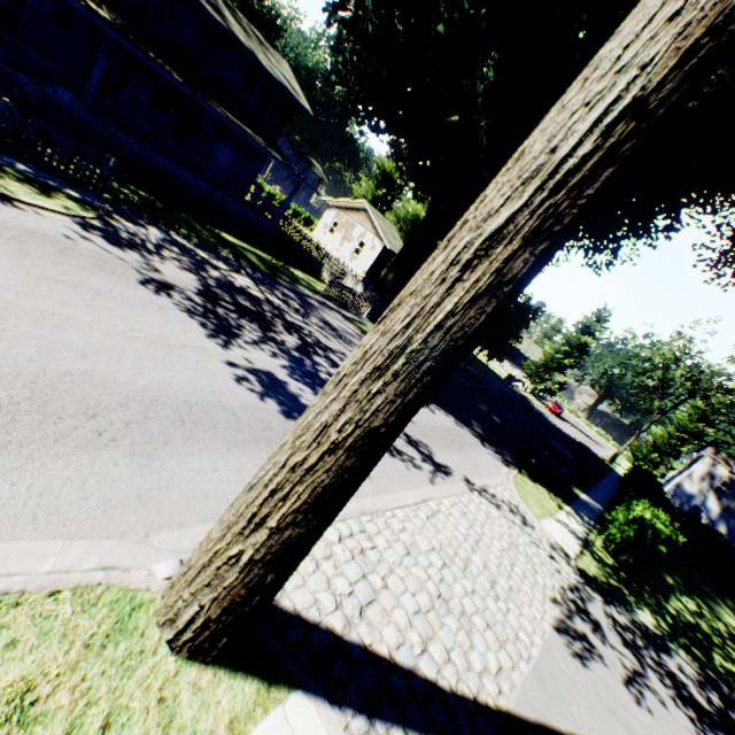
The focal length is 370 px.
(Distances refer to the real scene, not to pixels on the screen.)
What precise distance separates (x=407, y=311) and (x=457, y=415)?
15573mm

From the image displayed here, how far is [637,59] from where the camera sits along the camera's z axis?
81.7 inches

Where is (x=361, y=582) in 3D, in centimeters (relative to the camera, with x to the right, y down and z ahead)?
(-9, 312, 532)

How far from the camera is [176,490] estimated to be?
473 cm

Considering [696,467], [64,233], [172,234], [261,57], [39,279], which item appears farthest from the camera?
[696,467]

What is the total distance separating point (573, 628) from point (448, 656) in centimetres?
463

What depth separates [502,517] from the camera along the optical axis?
10.5 meters

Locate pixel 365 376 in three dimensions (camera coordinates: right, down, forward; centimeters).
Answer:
(-1, 6, 259)

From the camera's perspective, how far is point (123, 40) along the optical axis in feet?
47.6

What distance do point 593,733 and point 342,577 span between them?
4842 mm

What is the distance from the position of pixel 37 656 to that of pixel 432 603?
4.95 m

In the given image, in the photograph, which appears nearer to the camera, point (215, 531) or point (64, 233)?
point (215, 531)

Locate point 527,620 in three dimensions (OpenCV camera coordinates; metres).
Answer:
(3.12, 4.94, 7.16)

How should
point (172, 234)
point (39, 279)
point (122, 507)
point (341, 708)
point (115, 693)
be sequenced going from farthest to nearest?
point (172, 234)
point (39, 279)
point (122, 507)
point (341, 708)
point (115, 693)

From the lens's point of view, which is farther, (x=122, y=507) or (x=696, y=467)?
(x=696, y=467)

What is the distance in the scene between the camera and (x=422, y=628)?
17.4 ft

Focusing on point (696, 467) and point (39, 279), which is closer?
point (39, 279)

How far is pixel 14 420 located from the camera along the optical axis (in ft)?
13.7

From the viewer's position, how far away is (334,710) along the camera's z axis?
3.74 metres

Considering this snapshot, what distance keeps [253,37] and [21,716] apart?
30.8 metres

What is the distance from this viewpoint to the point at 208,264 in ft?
41.8

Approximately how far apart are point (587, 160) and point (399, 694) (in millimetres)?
5569

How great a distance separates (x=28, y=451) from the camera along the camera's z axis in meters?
4.00
